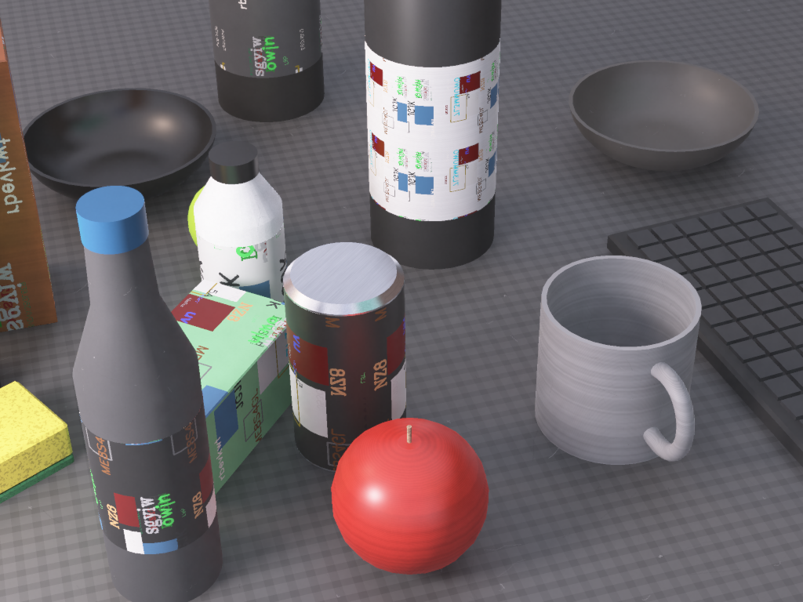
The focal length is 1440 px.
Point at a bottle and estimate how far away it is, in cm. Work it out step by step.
Pixel: (241, 224)
Edges: (233, 141), (244, 290)
Size in pixels = sqrt((244 - 233)^2 + (290 - 141)^2) = 149 px
True size: about 9.4 cm
Depth = focal length * true size / size in pixels = 1440 * 9.4 / 149 = 90.8 cm
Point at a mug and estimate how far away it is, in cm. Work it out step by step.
Pixel: (612, 382)
Edges: (612, 464), (623, 255)
Size in pixels = sqrt((623 - 612)^2 + (464 - 255)^2) = 209 px
True size: about 12.4 cm
Depth = focal length * true size / size in pixels = 1440 * 12.4 / 209 = 85.4 cm
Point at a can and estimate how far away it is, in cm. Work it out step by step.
Pixel: (343, 346)
Edges: (288, 360), (405, 352)
Size in pixels = sqrt((405 - 288)^2 + (360 - 352)^2) = 117 px
True size: about 6.5 cm
Depth = focal length * true size / size in pixels = 1440 * 6.5 / 117 = 80.0 cm
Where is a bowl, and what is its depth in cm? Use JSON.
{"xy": [119, 142], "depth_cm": 112.5}
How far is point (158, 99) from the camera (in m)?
1.13
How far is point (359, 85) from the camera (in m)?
1.21
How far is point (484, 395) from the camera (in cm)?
88.5
